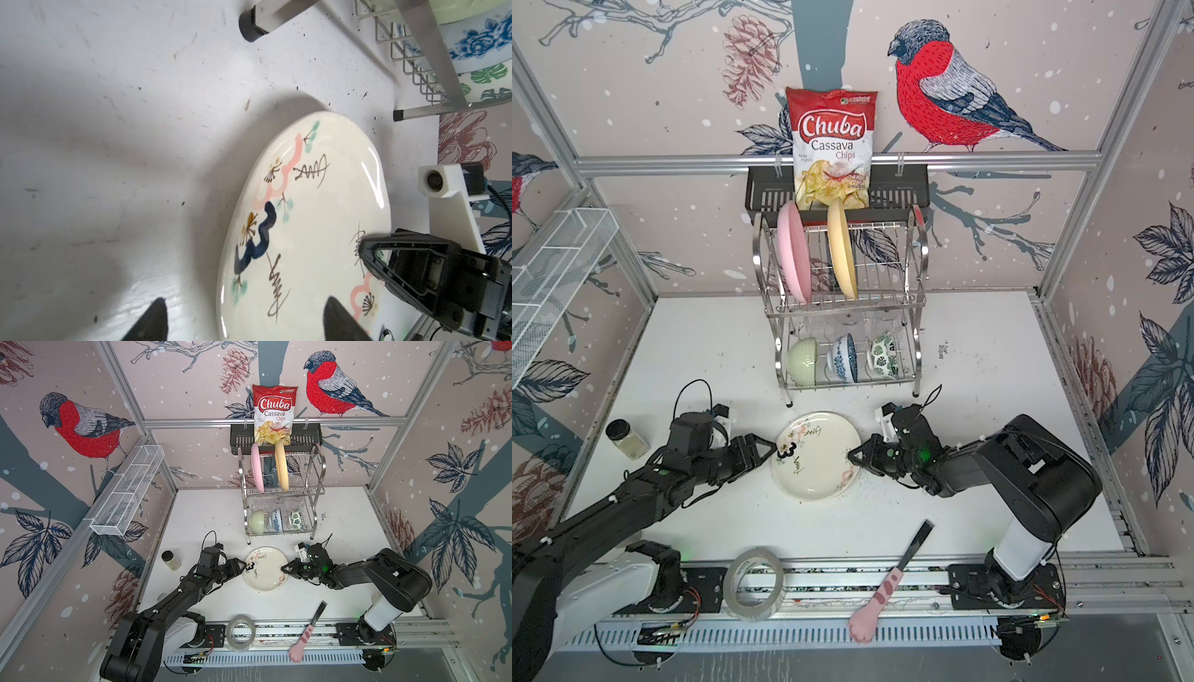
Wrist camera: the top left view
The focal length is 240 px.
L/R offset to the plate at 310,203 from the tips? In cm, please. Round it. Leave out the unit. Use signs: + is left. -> -5
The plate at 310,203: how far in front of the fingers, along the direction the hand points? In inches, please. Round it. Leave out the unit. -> 4
